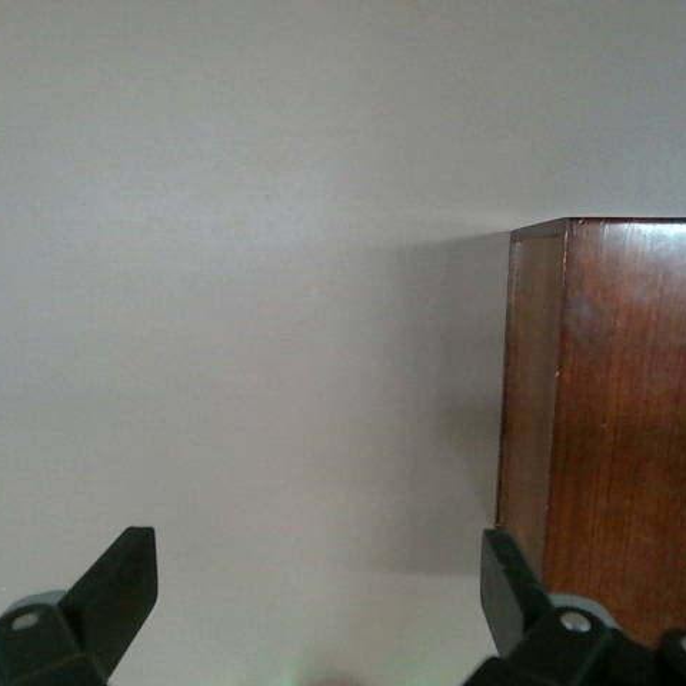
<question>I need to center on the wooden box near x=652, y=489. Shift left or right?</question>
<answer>Pretty sure it's right.</answer>
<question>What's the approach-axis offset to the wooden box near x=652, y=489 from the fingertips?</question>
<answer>Close to 25 cm.</answer>
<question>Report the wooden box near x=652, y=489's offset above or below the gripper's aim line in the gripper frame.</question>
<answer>Shift 7 cm down.</answer>
